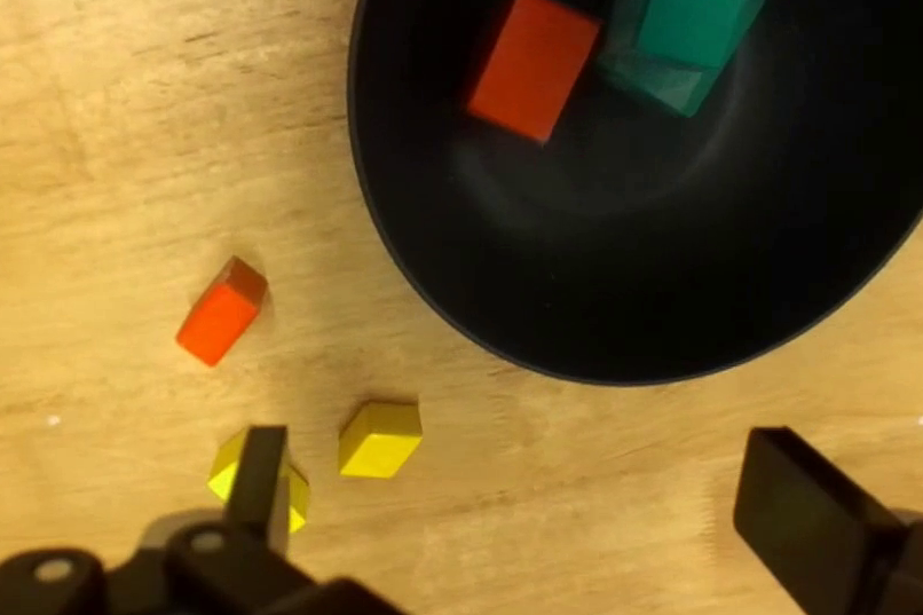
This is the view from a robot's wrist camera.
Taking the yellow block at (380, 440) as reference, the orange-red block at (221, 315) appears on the left side in the photo.
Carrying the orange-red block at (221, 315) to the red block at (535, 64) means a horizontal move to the right in the frame.
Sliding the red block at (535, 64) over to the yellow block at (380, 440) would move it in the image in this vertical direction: down.
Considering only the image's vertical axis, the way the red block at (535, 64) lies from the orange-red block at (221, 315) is up.
